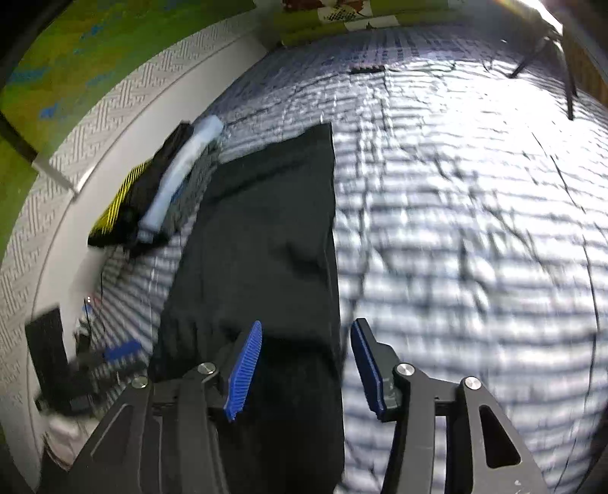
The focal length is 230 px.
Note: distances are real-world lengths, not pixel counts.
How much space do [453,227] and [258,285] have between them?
0.612 feet

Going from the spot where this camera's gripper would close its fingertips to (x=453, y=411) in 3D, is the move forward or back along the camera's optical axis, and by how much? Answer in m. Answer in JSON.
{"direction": "back", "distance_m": 0.073}

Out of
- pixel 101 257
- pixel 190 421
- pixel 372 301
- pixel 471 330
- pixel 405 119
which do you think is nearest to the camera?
pixel 190 421

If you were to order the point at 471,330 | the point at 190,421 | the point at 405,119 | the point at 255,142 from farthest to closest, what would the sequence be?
the point at 255,142 → the point at 405,119 → the point at 471,330 → the point at 190,421

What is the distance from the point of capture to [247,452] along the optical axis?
0.143 meters

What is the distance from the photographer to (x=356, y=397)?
139mm

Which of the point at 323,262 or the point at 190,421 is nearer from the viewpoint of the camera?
the point at 190,421

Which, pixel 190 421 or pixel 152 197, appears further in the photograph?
pixel 152 197

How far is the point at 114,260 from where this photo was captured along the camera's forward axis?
0.521 m

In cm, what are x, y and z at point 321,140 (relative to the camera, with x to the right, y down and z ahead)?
(2.5, -16.0, 29.5)

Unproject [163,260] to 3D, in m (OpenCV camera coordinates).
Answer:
(-0.232, 0.006, 0.342)

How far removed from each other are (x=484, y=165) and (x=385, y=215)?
131mm

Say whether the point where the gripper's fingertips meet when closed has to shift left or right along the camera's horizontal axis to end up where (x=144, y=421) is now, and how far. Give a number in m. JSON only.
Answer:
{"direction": "left", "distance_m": 0.048}

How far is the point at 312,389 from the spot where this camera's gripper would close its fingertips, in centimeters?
6.6

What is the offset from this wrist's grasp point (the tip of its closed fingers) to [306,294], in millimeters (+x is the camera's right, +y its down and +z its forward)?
(2, -5, 67)

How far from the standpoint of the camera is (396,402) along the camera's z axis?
0.061 m

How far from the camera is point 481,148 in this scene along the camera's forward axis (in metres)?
0.184

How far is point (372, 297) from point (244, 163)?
28.9 cm

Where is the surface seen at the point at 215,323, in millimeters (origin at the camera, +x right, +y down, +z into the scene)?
(-89, 68, 220)

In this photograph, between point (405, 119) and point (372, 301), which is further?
point (405, 119)

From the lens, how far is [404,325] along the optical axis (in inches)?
6.17

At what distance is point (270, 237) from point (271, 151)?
16.6cm

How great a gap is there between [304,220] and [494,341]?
8.05 inches

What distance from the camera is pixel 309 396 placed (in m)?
0.151

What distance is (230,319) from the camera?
0.214 metres

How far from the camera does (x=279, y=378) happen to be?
0.167 m

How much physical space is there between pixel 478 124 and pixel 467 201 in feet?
0.461
